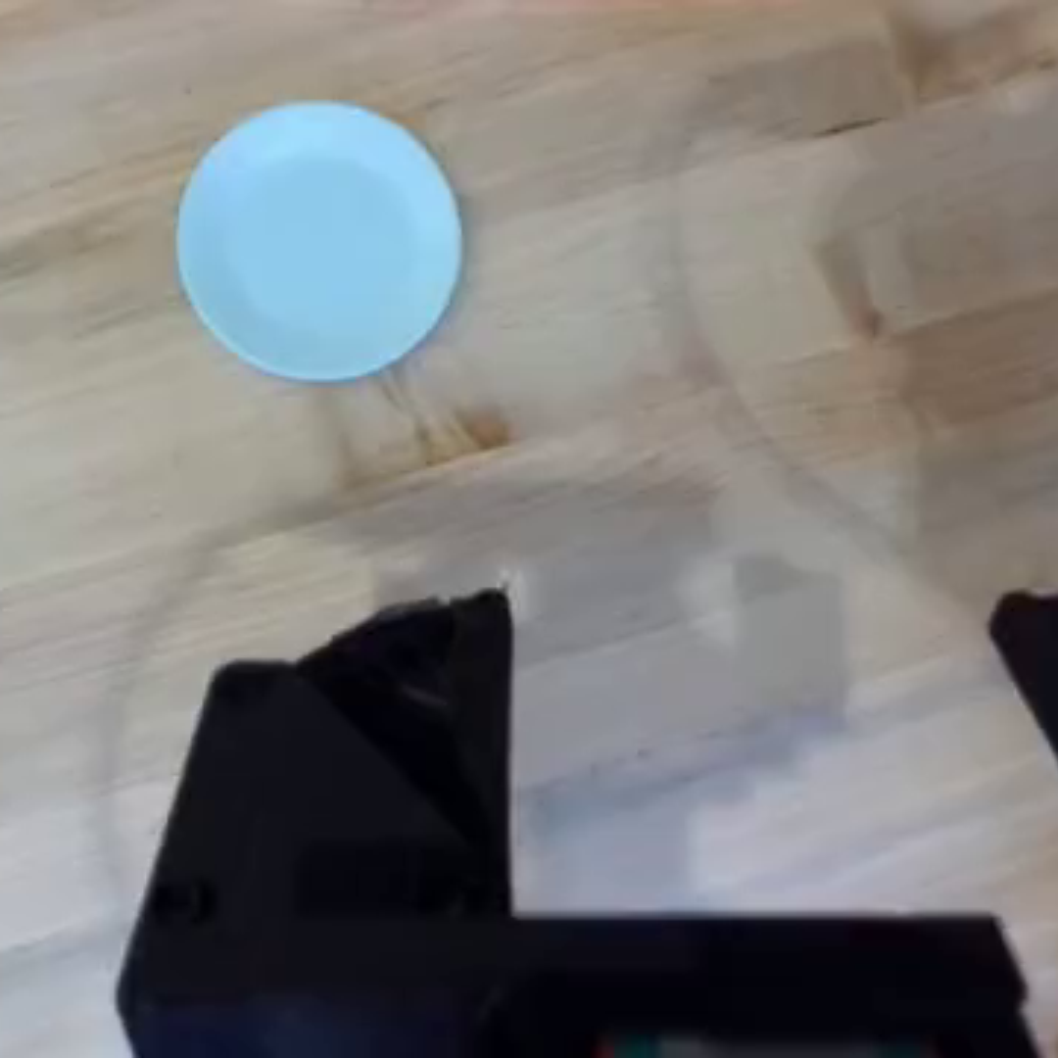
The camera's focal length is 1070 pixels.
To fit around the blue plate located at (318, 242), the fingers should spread 11.6cm.
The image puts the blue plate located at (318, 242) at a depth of 44.0cm.
